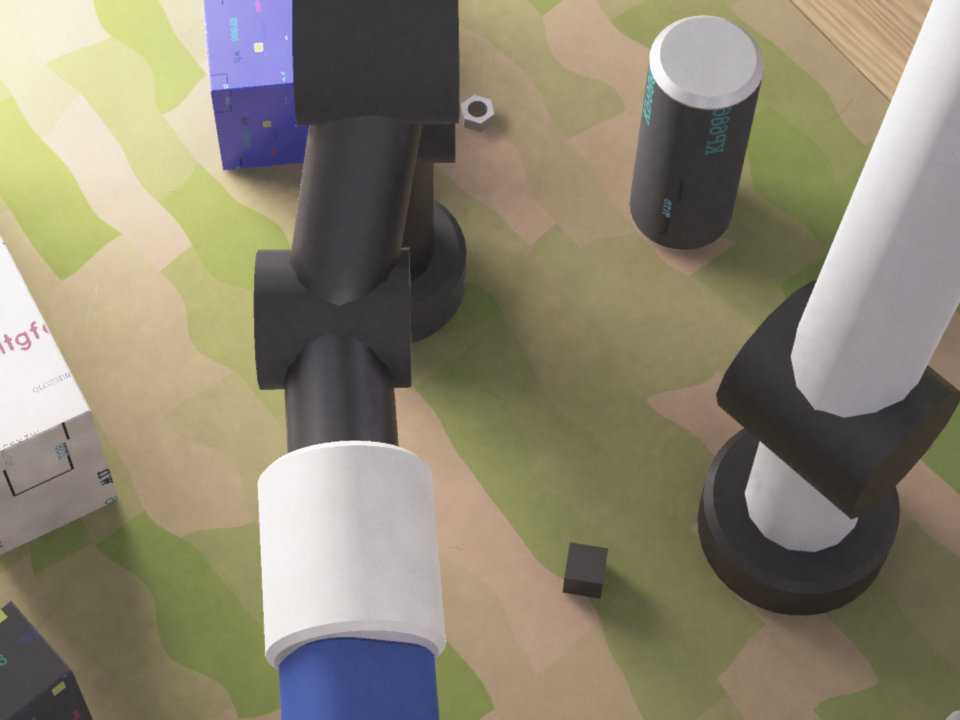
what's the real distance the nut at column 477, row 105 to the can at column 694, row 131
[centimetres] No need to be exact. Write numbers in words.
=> seventeen centimetres
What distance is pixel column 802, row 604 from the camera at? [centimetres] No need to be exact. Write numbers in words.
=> one hundred one centimetres
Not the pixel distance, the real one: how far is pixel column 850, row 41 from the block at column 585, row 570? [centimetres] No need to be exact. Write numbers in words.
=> one hundred twenty-four centimetres
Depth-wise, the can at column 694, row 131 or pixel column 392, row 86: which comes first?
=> pixel column 392, row 86
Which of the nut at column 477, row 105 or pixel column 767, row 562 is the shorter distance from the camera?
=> pixel column 767, row 562
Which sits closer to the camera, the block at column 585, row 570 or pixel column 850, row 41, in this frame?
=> the block at column 585, row 570
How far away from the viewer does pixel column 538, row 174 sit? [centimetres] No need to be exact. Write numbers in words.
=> one hundred fourteen centimetres
